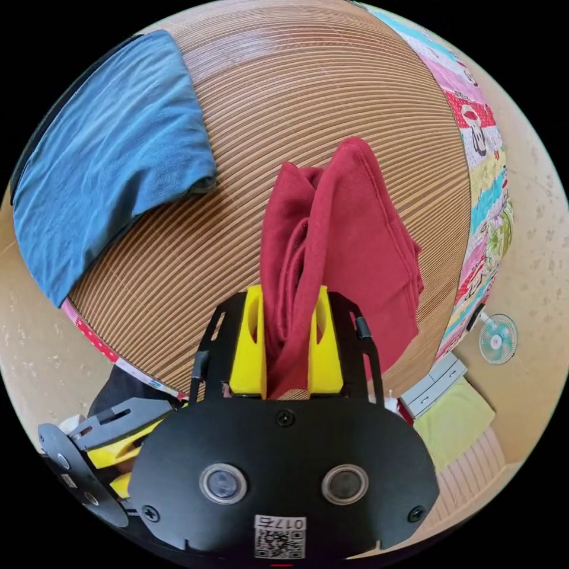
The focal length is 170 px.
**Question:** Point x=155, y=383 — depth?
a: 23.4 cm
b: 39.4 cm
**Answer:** a

